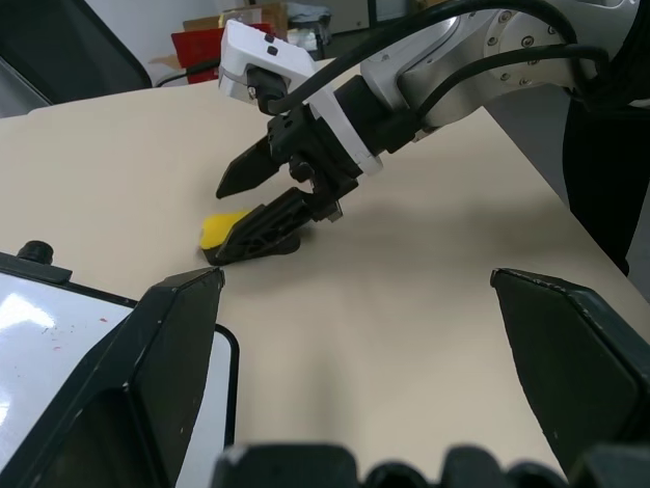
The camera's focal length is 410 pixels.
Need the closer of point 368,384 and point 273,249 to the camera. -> Point 368,384
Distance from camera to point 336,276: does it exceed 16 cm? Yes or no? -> Yes
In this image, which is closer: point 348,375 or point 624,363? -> Point 624,363
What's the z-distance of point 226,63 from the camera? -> Roughly 22.3 cm
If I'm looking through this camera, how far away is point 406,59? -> Roughly 21.9 cm
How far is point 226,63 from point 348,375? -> Roughly 18.0 cm
